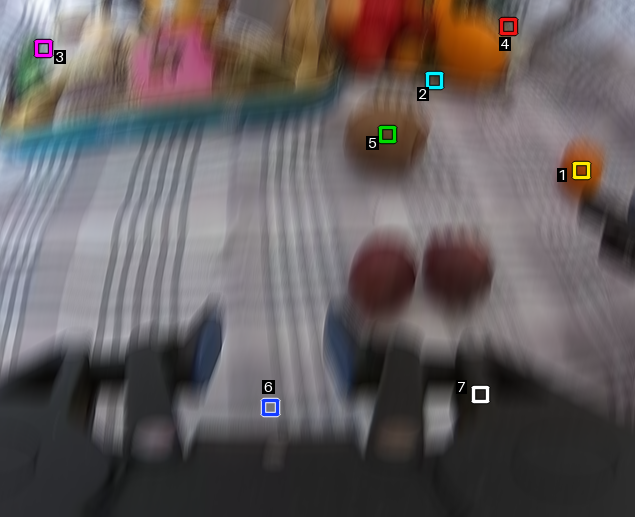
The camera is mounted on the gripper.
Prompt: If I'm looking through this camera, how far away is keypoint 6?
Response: Somewhere near 19.1 cm.

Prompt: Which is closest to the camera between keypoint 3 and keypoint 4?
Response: Going with keypoint 3.

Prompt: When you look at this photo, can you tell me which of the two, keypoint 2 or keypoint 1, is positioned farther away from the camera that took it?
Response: Keypoint 2 lies farther out.

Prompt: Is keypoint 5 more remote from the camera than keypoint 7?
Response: yep

